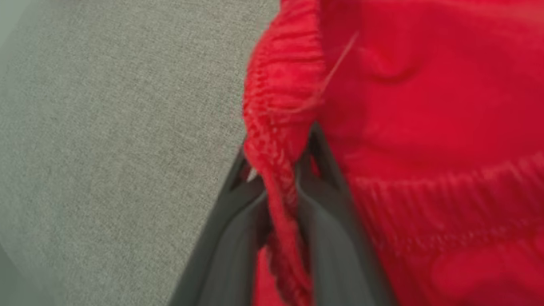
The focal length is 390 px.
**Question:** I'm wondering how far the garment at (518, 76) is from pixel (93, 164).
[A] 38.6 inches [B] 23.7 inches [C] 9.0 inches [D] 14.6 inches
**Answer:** C

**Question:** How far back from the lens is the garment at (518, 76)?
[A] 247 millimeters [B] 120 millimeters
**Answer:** B

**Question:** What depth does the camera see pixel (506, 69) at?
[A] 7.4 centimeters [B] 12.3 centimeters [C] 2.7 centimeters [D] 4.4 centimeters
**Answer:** B

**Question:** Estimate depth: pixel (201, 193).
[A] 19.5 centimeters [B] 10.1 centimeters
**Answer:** A

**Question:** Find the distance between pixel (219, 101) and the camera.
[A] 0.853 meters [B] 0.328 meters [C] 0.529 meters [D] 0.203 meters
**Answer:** D

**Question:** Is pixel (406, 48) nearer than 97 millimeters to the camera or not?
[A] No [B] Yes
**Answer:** A

